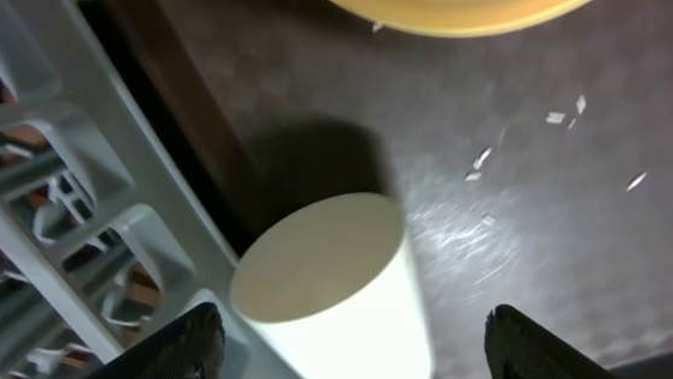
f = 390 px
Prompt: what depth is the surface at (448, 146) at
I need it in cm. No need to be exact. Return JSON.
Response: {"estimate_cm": 18}

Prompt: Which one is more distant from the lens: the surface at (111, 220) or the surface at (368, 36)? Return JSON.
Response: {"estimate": "surface at (368, 36)"}

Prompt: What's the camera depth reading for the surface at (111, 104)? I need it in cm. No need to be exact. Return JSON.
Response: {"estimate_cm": 14}

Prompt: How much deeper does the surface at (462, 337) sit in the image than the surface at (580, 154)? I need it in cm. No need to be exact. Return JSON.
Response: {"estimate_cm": 5}

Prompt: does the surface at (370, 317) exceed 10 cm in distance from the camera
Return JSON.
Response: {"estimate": true}

